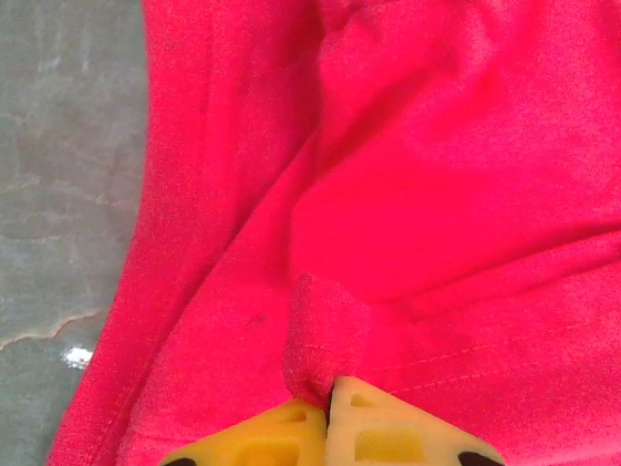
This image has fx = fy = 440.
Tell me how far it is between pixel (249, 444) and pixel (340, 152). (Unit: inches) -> Looks like 3.6 in.
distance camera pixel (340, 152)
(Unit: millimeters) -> 138 mm or so.
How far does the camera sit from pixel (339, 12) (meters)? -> 0.136 m or so.
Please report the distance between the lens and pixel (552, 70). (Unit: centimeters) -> Roughly 14.3 cm.
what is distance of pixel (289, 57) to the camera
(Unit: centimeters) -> About 14.2 cm.
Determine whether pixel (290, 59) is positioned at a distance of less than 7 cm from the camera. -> No.
